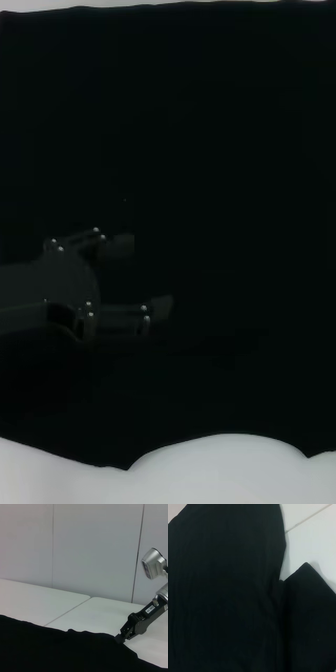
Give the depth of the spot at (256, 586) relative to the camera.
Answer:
11 inches
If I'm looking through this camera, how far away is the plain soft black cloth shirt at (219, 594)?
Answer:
13 inches
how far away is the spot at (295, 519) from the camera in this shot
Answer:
12 inches
